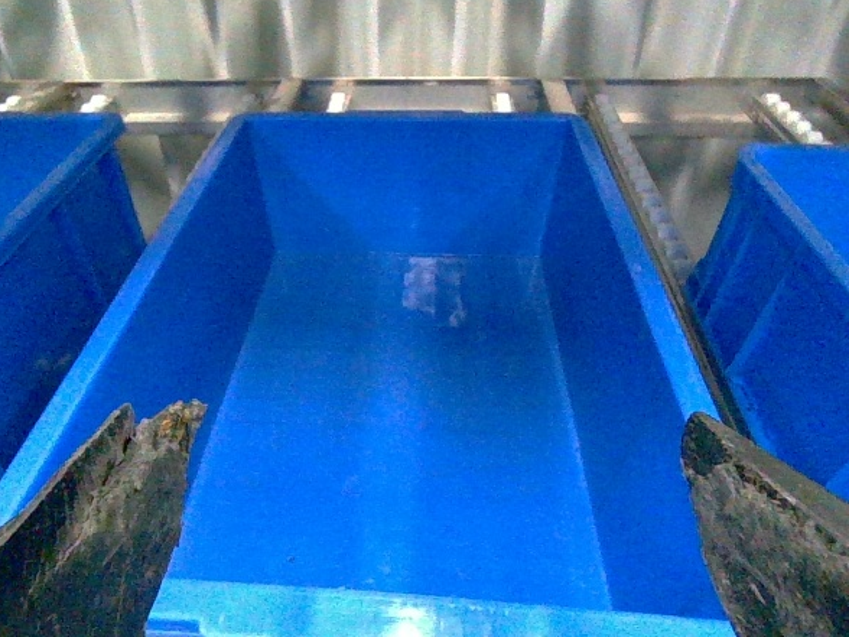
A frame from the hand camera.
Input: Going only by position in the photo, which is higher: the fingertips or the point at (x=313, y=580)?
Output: The fingertips
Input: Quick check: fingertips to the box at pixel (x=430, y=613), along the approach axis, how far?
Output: About 5.5 centimeters
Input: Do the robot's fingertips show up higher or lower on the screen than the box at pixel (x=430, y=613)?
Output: Higher
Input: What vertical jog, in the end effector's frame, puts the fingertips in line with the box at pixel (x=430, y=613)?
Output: Down 14.7 centimeters
